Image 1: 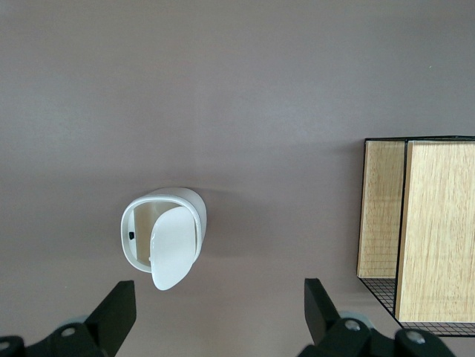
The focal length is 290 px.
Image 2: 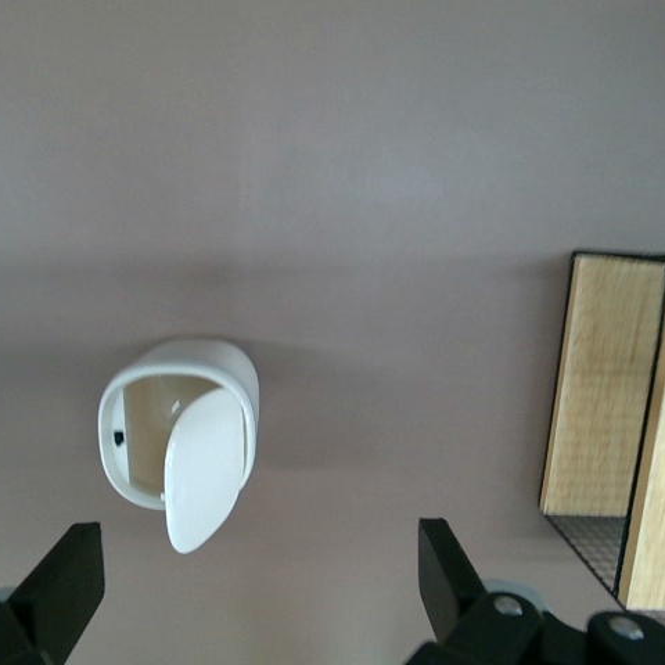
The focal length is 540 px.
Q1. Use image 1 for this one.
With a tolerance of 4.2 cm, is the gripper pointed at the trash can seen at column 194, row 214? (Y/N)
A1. N

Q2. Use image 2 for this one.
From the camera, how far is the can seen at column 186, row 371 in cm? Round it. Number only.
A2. 44

